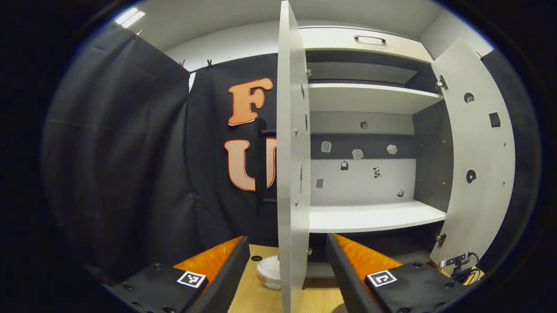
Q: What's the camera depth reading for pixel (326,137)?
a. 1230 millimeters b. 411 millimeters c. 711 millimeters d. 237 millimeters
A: c.
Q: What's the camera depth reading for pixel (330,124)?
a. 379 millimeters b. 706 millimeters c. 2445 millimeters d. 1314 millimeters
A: b.
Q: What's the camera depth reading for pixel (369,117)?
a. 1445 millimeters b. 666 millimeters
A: b.
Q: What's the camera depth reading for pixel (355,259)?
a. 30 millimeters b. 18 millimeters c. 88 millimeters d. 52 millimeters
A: c.
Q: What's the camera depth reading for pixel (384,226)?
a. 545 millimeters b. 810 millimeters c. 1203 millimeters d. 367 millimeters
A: d.
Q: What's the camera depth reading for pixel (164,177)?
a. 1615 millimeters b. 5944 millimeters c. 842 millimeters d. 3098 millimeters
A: c.
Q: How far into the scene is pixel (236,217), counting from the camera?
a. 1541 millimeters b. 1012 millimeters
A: b.
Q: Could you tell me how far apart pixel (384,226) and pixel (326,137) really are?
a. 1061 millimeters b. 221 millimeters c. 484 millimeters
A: c.
